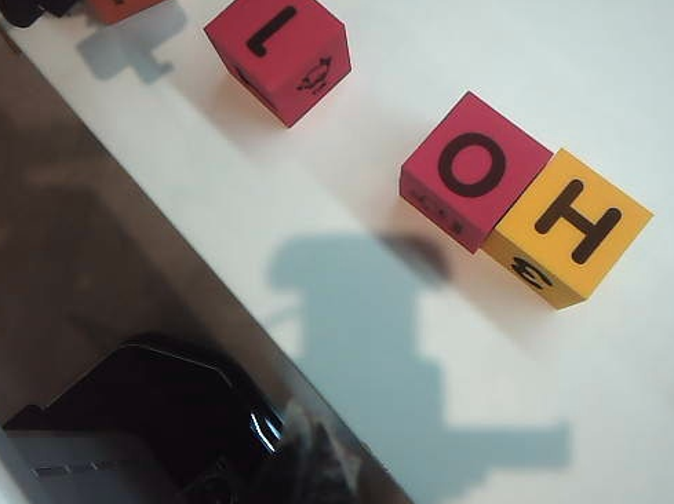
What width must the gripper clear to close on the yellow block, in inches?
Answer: 1.9 in
